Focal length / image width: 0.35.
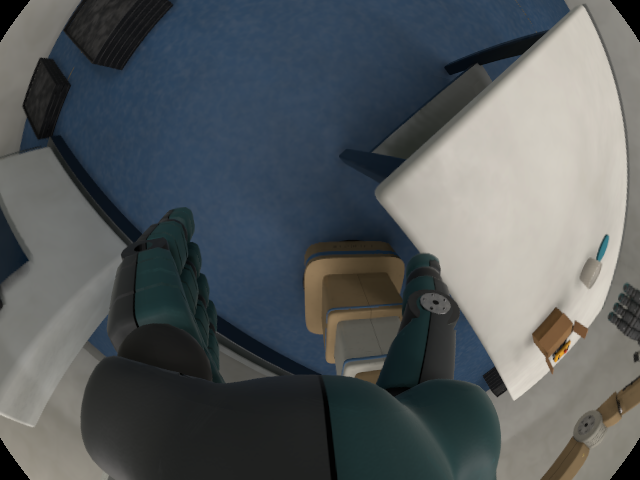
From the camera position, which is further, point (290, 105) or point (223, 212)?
point (223, 212)

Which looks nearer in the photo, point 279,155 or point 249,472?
point 249,472

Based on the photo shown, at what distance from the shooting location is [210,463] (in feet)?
0.050

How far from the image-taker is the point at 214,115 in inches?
35.20

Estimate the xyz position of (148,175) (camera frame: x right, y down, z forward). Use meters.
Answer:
(-0.952, -0.358, 0.973)

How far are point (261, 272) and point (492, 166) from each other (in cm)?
120.7

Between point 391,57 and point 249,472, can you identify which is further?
point 391,57

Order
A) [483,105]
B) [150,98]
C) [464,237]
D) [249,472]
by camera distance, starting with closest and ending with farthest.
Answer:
[249,472] < [483,105] < [464,237] < [150,98]

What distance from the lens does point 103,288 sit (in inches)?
33.02

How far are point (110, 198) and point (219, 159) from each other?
33.56 inches

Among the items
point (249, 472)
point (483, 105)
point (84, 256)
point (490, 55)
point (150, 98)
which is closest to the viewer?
point (249, 472)

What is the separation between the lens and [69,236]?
64.7 centimetres

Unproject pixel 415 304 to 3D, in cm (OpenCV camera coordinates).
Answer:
(5.2, 3.5, 11.2)

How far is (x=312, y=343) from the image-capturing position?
153.5 centimetres

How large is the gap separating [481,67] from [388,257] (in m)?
1.028

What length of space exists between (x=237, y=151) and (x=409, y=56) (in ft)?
3.258

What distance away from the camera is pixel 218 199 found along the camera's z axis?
1.070 m

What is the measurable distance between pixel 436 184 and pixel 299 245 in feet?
3.273

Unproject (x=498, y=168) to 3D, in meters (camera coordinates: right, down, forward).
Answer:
(0.247, -0.099, 0.235)

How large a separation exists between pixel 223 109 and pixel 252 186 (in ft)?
1.366

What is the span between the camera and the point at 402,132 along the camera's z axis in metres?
0.750

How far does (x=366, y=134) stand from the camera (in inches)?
38.80

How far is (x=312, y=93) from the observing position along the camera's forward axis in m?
0.892
